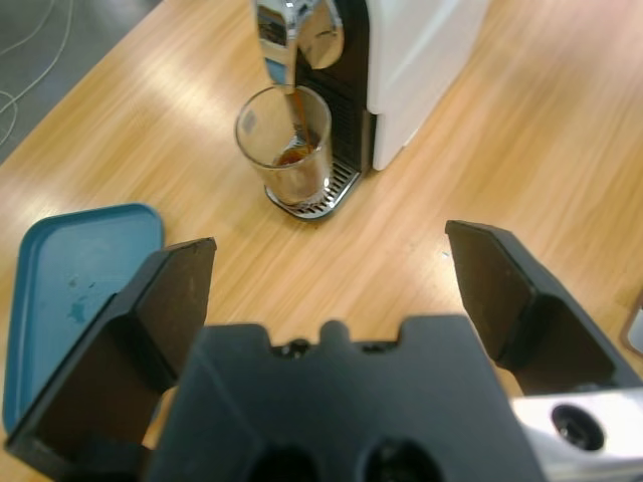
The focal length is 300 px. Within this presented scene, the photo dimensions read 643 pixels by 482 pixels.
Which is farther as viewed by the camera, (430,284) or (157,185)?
(157,185)

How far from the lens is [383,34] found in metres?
0.162

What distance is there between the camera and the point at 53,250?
336 mm

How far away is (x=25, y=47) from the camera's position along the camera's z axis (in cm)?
151.6

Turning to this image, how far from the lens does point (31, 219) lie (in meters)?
0.349

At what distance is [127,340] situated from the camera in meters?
0.073

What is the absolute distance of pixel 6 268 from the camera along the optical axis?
0.336 meters

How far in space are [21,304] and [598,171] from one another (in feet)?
2.078

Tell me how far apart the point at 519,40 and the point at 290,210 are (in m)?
0.349

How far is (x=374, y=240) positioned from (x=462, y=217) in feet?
0.307

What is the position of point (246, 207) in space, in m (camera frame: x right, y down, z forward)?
(-0.090, -0.059, 0.330)

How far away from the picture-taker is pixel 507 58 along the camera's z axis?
1.143 feet

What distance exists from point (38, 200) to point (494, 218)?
0.524 metres

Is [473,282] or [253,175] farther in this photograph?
[253,175]

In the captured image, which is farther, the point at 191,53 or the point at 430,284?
the point at 191,53

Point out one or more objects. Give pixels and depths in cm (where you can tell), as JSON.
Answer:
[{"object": "white coffee machine", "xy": [422, 60], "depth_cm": 22.3}, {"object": "clear glass", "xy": [286, 151]}, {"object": "blue tray", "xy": [70, 291], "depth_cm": 32.1}]

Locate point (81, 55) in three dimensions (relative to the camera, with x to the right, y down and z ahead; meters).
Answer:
(-1.239, -1.030, 1.453)

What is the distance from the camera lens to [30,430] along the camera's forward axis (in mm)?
50
